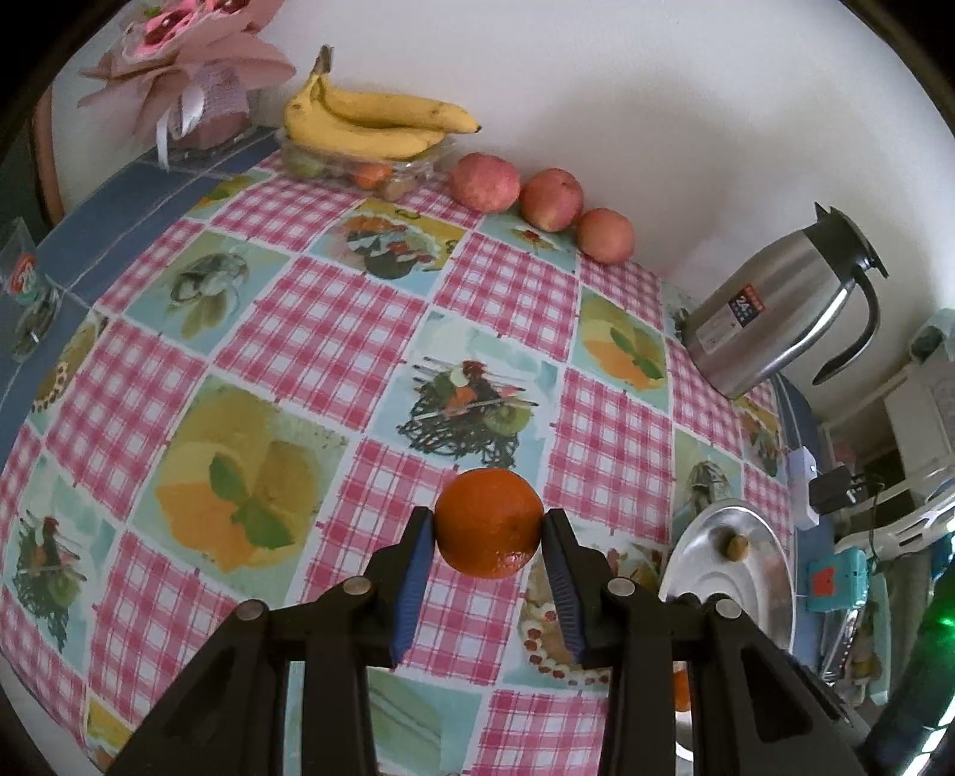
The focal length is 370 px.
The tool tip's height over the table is 0.09 meters.
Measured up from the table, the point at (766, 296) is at 0.12 meters.
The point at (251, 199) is 0.00 meters above the table.
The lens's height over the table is 0.21 meters.
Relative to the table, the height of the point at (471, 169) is 0.05 meters.
